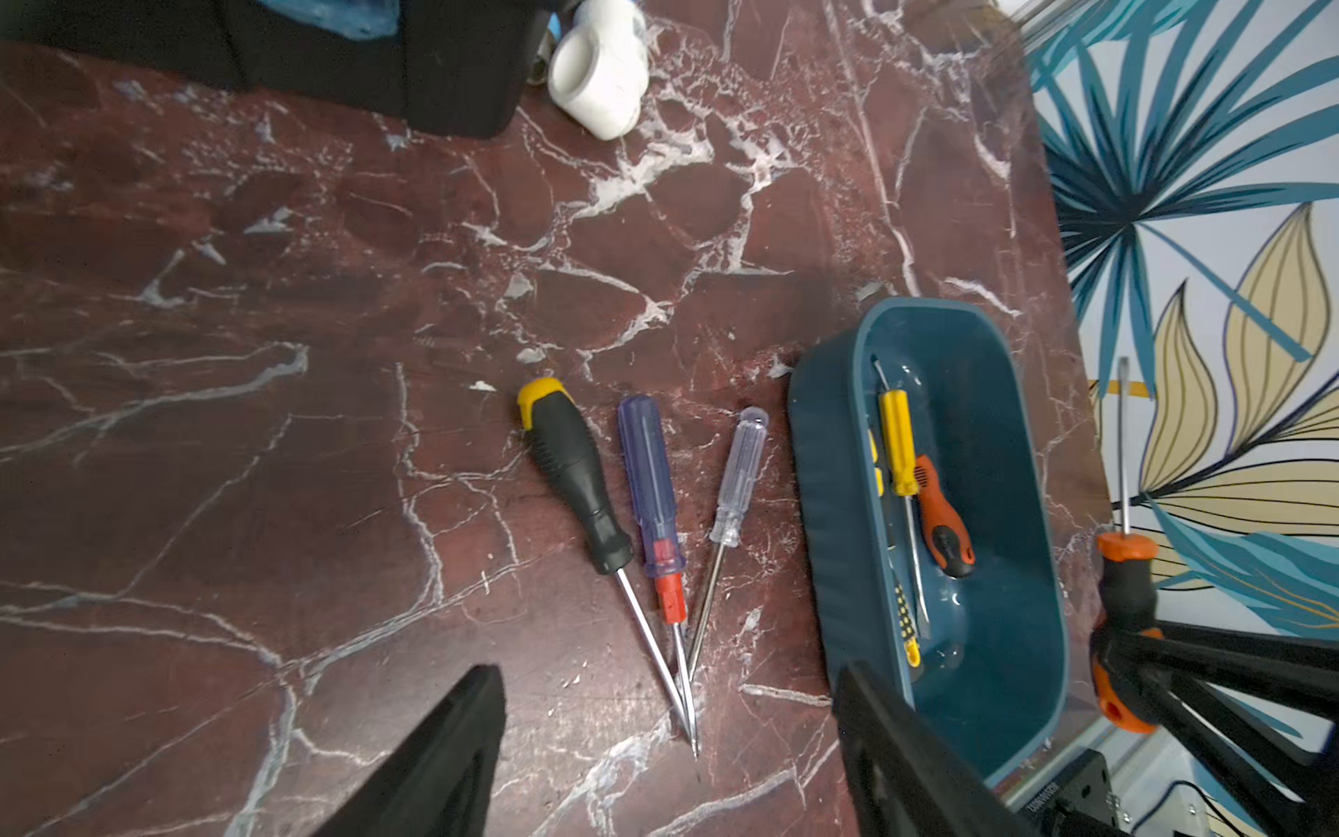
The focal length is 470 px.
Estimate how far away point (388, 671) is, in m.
0.178
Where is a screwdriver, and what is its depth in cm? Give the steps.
Position in the image: (639, 413)
Edge pixels: (634, 395), (697, 753)
Span in pixels = sqrt((697 - 634)^2 + (753 - 395)^2) = 364 px
Real span ≈ 17.0 cm
Depth = focal length * real span / span in pixels = 470 * 17.0 / 364 = 22.0 cm
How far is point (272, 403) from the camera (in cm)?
17.2
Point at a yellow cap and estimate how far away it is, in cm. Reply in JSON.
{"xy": [541, 388], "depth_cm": 19.9}
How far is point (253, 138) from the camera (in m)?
0.180
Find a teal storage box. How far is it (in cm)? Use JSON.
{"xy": [987, 692], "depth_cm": 30.4}
